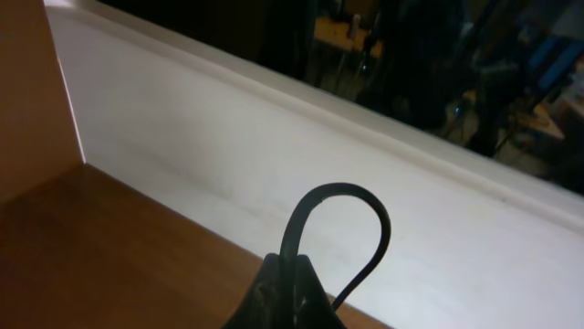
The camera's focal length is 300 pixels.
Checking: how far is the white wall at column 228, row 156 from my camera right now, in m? It's about 0.554 m away.
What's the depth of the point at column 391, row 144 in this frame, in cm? Somewhere near 42.2 cm.
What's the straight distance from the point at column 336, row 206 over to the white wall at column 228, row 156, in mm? ~217 mm
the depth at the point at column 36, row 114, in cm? The point at column 36, row 114 sits about 60.0 cm away.
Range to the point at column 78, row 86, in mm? It's roughly 621 mm from the lens.
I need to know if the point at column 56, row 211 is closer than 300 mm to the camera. No.
